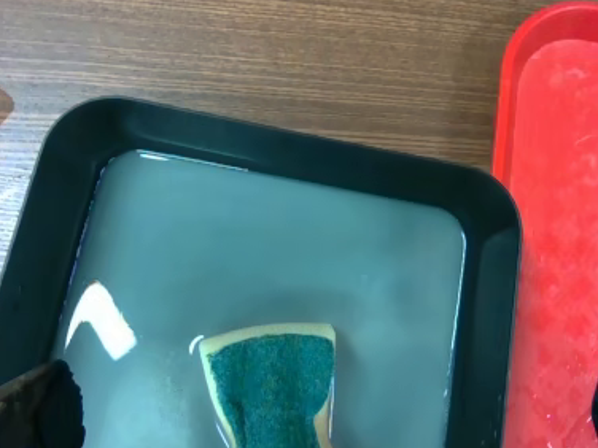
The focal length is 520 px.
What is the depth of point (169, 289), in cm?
22.4
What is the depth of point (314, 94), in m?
0.257
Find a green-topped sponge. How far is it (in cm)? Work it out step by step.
Pixel: (267, 363)
Endpoints: (219, 414), (331, 405)
Size in pixels = √((331 - 219)² + (414 - 405)²) = 112 px
Physical size ≈ 4.3 cm
Depth = focal length × physical size / size in pixels = 520 × 4.3 / 112 = 20.0 cm
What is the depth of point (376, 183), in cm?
23.4
